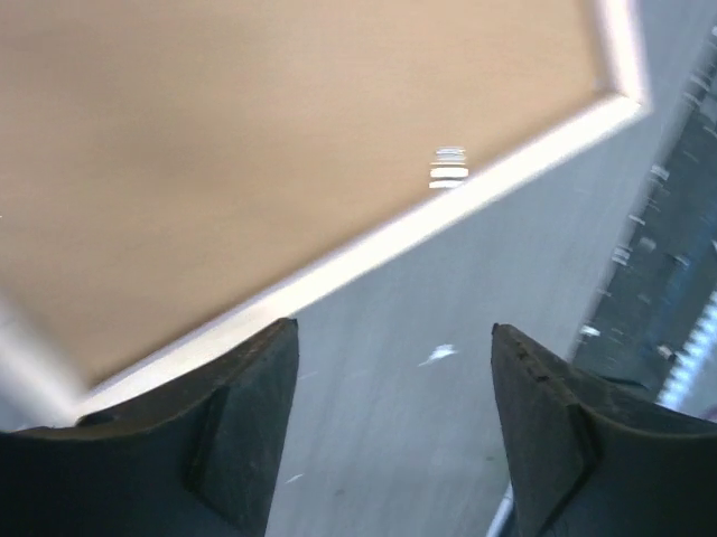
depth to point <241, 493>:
3.9 in
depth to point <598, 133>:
10.5 in
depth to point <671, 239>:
12.1 in
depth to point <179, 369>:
10.1 in
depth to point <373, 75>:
8.8 in
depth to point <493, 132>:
9.6 in
